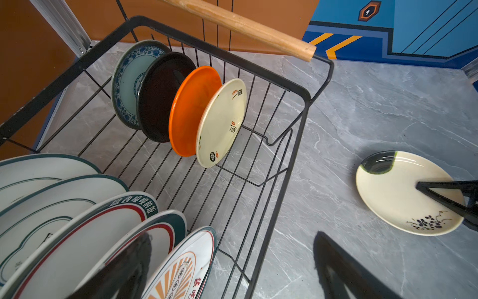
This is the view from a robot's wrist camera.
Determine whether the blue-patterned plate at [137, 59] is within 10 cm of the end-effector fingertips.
No.
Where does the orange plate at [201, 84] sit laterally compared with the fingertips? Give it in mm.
Maybe 48 mm to the left.
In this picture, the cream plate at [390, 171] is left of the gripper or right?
Right.
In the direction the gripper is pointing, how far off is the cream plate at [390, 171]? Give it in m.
0.231 m from the fingertips.
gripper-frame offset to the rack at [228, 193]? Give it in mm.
Using the gripper's own axes, the move from the fingertips to the rack at [228, 193] is 6 mm to the left, 137 mm down and 195 mm forward.
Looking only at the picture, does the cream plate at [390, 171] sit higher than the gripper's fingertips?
Yes.
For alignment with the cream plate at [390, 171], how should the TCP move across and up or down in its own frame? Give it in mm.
Move the gripper 341 mm to the right and 116 mm down.
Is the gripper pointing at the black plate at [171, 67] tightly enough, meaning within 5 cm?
No.
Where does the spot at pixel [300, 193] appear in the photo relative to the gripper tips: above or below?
The spot at pixel [300, 193] appears above the gripper tips in the photo.
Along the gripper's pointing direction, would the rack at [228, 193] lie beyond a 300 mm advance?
No.
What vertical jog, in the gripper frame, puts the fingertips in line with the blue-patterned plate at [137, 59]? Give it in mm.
Move the gripper 84 mm up.
